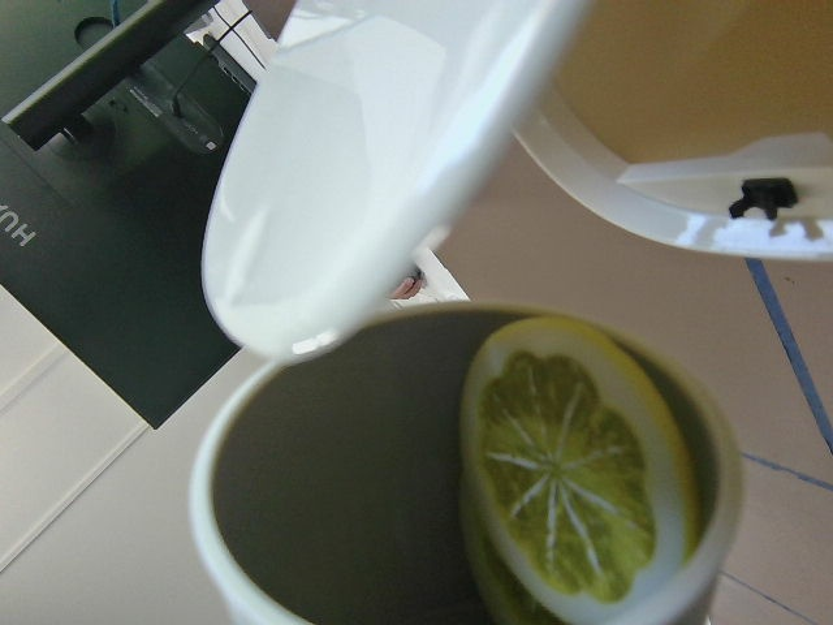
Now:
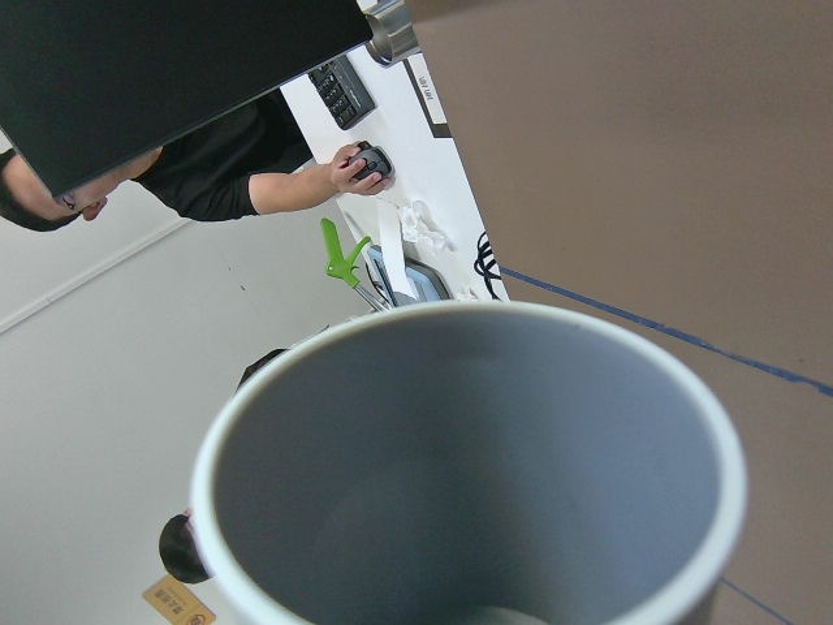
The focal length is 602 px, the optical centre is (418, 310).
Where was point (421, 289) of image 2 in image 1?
hidden
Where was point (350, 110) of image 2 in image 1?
hidden
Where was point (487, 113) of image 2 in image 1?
[475, 270]
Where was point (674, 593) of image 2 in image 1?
on the gripper
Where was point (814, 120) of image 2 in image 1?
[705, 303]
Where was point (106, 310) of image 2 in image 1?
[208, 409]
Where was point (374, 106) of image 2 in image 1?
hidden
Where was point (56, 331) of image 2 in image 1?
[170, 436]
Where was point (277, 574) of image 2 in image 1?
on the gripper
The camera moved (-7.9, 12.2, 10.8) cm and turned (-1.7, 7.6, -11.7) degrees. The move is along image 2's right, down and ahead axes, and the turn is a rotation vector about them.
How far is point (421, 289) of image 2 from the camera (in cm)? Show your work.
In image 1: hidden, so can't triangulate
Depth by eye ~ 114.7 cm
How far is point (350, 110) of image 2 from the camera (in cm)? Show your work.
In image 1: hidden, so can't triangulate
Depth by eye ~ 95.6 cm
